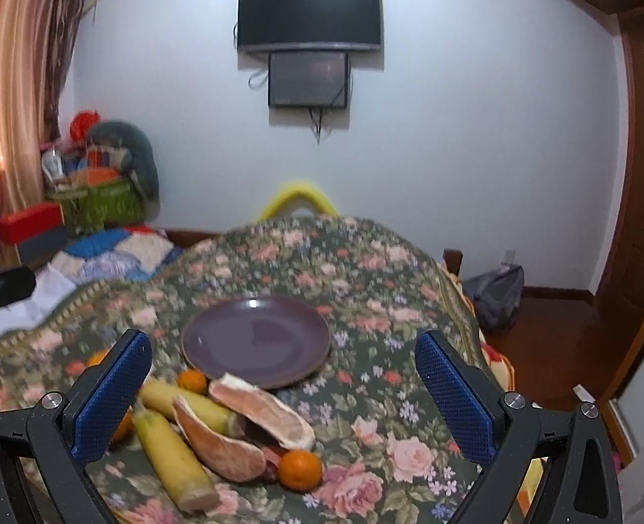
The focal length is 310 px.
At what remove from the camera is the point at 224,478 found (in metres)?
0.211

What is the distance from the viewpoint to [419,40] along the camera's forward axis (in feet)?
4.037

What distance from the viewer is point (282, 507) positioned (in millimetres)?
191

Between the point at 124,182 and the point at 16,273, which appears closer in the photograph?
the point at 16,273

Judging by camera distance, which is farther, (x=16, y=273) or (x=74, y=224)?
(x=74, y=224)

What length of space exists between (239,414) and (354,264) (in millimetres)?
496

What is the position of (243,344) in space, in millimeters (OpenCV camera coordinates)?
(-101, 109, 393)

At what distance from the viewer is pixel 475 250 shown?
1653 mm

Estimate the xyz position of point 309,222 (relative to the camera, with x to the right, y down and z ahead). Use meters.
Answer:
(-0.034, -0.105, 0.826)

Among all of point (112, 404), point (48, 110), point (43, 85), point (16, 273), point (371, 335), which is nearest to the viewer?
point (112, 404)

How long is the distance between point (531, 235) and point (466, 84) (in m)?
0.931

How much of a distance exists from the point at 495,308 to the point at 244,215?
1400mm

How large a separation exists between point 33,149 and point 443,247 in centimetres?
245.6

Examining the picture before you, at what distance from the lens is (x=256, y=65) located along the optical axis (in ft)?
4.489

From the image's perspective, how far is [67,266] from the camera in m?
0.812

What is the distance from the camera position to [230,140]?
1.544 metres

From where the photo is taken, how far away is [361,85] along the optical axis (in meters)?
1.369

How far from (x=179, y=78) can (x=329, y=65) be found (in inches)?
33.81

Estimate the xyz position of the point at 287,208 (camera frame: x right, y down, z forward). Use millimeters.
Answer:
(-180, -284, 1647)

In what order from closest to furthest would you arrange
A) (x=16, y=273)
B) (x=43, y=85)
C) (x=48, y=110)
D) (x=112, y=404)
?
(x=112, y=404) < (x=16, y=273) < (x=43, y=85) < (x=48, y=110)

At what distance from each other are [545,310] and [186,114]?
245.1cm

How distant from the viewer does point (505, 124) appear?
1342 millimetres

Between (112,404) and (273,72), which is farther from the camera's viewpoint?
(273,72)
